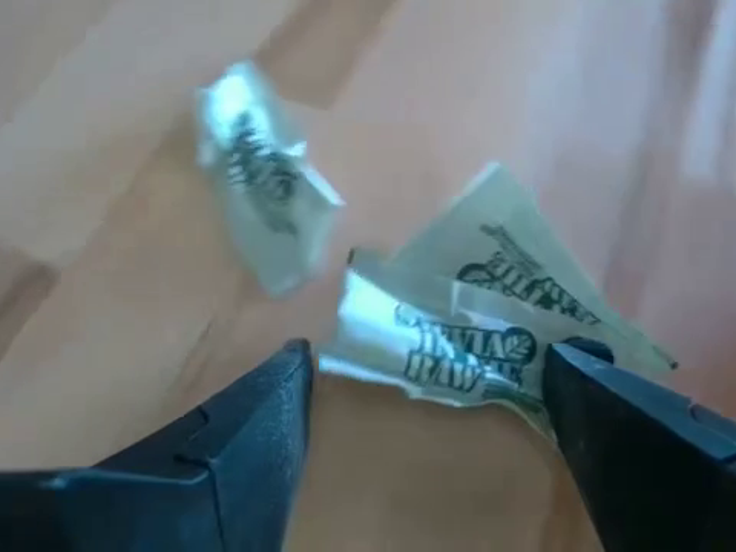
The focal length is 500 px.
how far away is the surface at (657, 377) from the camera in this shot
Its depth is about 10.4 cm.

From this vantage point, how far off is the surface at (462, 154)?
I'd estimate 12.3 cm.

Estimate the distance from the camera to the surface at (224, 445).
It's 6.4 cm away.

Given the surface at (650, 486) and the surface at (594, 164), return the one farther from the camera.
The surface at (594, 164) is farther.

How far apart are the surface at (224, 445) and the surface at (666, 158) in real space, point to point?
Best guess: 12.4 cm.

